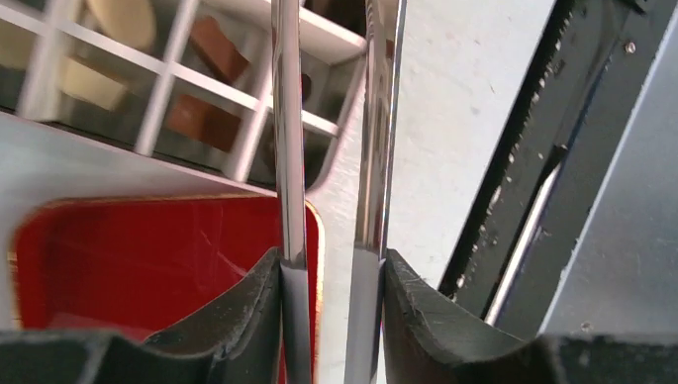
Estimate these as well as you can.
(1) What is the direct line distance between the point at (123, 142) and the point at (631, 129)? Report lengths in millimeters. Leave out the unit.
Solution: 436
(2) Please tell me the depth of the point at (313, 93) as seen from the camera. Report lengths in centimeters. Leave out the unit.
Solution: 26.9
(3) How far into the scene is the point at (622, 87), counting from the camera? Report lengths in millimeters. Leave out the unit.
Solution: 388
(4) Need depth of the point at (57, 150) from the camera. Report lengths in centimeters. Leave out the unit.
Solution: 22.4
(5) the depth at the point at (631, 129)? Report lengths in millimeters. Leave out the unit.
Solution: 406
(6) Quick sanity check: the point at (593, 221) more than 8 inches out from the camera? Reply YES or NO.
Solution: YES
